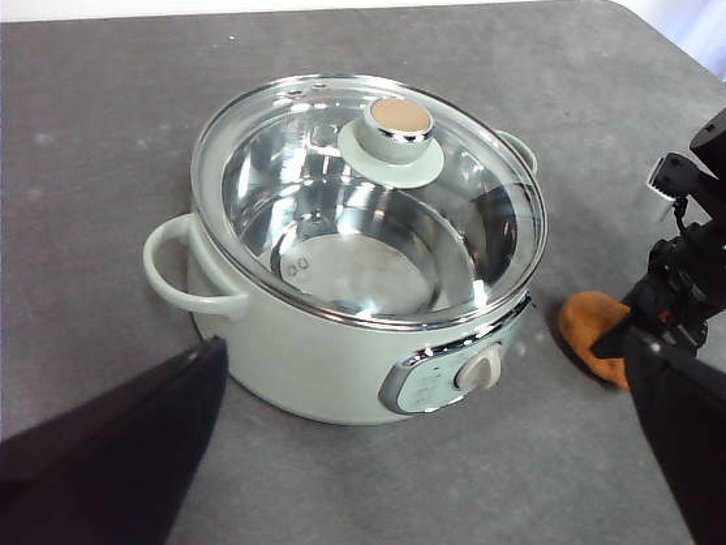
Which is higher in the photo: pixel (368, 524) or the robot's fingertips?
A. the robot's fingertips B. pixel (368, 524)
A. the robot's fingertips
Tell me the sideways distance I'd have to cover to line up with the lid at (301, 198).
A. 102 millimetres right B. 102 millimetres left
B. 102 millimetres left
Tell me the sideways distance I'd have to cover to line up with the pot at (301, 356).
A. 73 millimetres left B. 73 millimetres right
A. 73 millimetres left
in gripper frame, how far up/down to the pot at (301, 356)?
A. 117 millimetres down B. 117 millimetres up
A. 117 millimetres down
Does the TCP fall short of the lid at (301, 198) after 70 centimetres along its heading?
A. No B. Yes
A. No
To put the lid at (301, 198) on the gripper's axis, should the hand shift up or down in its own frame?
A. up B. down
B. down
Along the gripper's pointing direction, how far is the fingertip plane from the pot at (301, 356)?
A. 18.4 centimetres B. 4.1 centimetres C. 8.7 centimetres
A. 18.4 centimetres
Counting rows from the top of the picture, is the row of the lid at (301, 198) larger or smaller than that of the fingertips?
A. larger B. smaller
B. smaller
